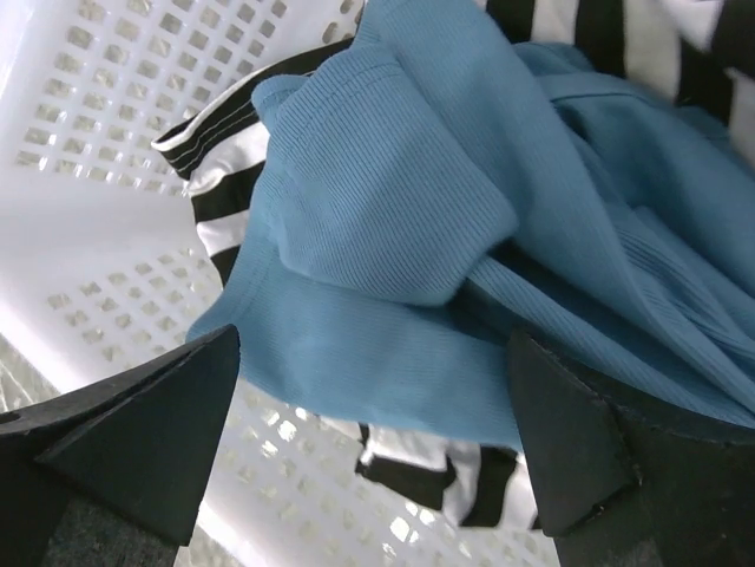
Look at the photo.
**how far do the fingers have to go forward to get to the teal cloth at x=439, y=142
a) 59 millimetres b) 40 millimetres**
b

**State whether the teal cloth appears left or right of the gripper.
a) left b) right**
b

